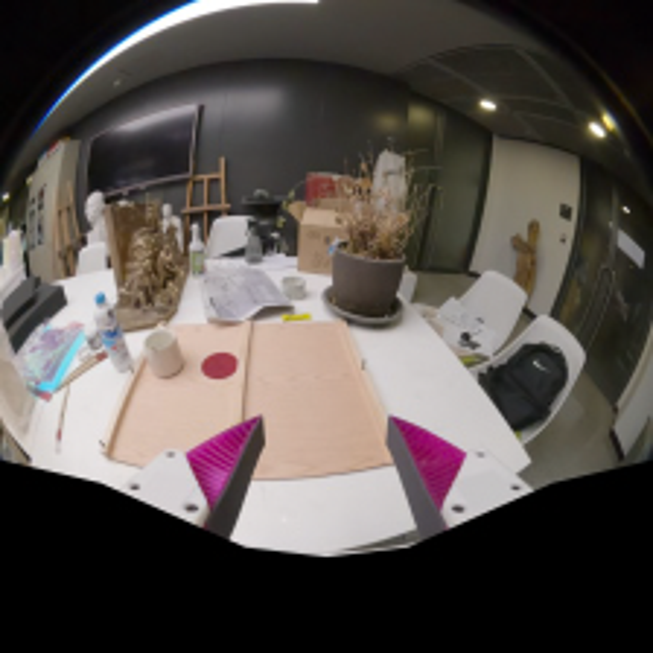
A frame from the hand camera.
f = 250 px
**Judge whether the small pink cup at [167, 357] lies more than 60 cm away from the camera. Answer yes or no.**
no

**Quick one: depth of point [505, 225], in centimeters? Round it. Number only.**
294

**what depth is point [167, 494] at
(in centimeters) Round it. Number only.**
6

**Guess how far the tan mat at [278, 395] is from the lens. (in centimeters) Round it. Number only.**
51

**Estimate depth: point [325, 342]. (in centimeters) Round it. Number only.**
68

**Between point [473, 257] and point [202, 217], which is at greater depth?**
point [473, 257]

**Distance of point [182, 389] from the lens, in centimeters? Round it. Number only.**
48

